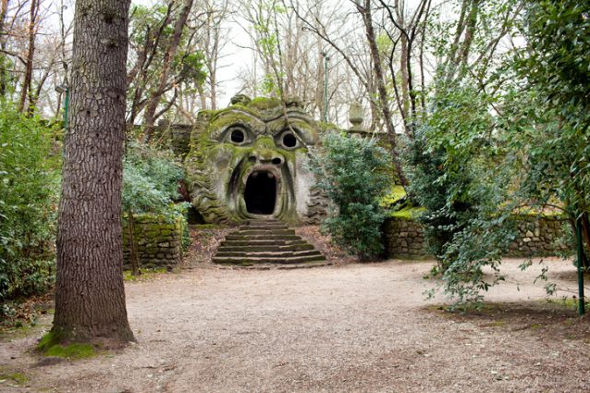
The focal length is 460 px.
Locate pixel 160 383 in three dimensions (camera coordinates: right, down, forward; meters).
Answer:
(-0.96, 1.34, 3.29)

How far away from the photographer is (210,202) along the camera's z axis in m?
14.5

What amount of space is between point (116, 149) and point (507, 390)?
11.6ft

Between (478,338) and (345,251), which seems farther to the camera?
(345,251)

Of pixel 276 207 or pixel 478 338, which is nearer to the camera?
pixel 478 338

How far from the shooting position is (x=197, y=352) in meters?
4.03

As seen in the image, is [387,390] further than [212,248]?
No

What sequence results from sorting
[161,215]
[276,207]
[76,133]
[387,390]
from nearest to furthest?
[387,390], [76,133], [161,215], [276,207]

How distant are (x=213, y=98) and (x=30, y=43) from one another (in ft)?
35.8

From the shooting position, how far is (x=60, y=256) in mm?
3910

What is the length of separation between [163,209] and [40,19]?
243 inches

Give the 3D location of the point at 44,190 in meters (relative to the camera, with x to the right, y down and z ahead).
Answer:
(-3.43, -0.09, 6.31)

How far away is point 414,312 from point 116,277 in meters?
3.51

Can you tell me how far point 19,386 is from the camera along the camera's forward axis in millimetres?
3119

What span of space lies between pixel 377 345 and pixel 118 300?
7.58 feet

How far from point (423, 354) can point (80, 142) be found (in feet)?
11.0

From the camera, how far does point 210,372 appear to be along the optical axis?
3.48m

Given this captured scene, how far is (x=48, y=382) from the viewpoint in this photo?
3211 mm

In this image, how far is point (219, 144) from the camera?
1490 cm

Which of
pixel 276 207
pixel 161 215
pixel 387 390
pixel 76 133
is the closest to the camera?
pixel 387 390

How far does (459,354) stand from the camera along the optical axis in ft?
12.0

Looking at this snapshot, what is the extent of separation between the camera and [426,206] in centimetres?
885

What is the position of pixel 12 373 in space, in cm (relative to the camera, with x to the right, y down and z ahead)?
(-207, 129, 337)
